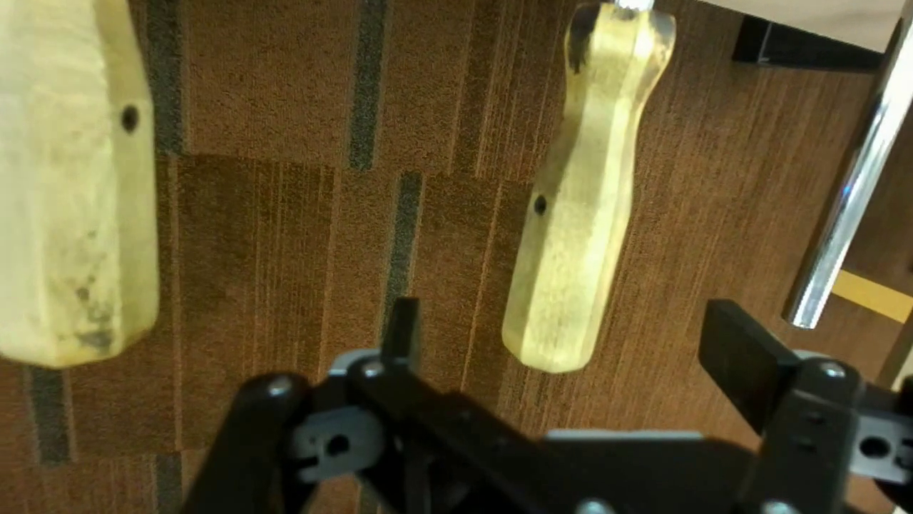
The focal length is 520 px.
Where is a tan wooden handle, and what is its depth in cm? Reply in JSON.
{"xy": [581, 215], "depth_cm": 17.3}
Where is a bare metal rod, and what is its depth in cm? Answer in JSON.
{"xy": [856, 178], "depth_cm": 24.0}
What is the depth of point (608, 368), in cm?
126.9
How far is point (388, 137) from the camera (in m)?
0.947
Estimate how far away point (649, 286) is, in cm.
121.9
